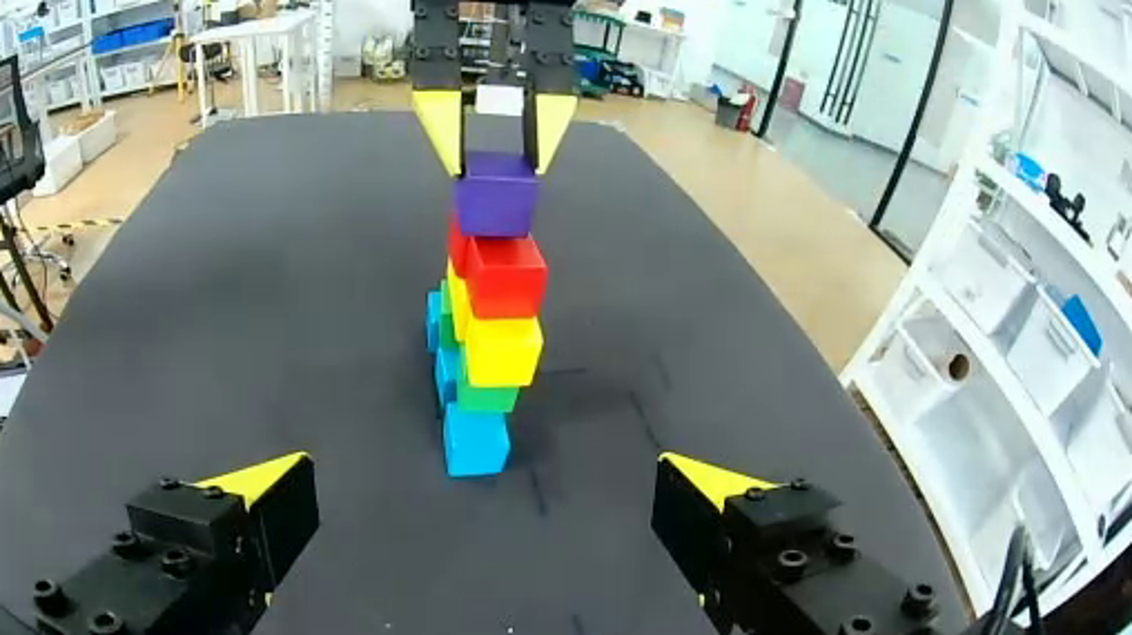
Is the blue cube at [475, 435] narrower than 1.6 cm or not?
No.
Picture-wise, does getting the blue cube at [475, 435] to the red cube at [504, 272] require moving it down or up?
Up.
What displacement of the purple cube at [495, 194], in camera-frame left/right, up/down and forward/back, would make it coincide with the blue cube at [475, 435]? Use cm.
Left: 1.1 cm, down: 11.4 cm, forward: 4.3 cm.
Is the measured width of the purple cube at [495, 194] below 2 cm?
No.
